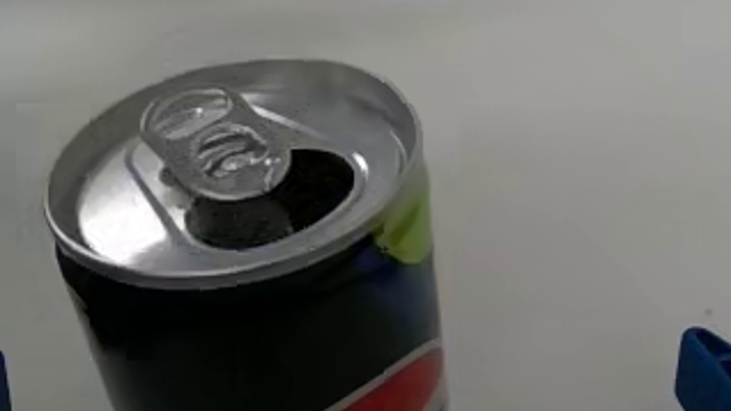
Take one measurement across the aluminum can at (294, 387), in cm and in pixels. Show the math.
True size ≈ 4.9 cm
Endpoints: (112, 410), (445, 369)
Size in the image = √((445 - 112)² + (410 - 369)²) = 336 px
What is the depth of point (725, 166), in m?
0.276
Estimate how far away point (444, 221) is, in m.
0.270
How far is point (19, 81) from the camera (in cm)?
38.3
